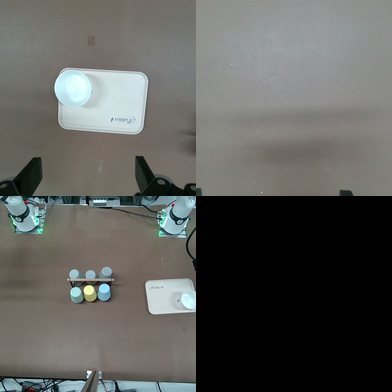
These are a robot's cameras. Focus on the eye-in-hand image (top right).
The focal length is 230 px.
**Guess how far the point at (258, 2) is from the lens. In m, please. Answer in a sentence.**
Judging by eye, the point at (258, 2) is 0.539 metres from the camera.

**Now find how far the point at (362, 76) is from the point at (302, 166). In m, please. Answer in a sentence.**
A string stretched from the point at (302, 166) to the point at (362, 76) would measure 0.266 metres.

**Tell me the distance from the viewpoint to the point at (362, 76). In m, please. Answer in a sentence.**
The image puts the point at (362, 76) at a depth of 0.560 metres.

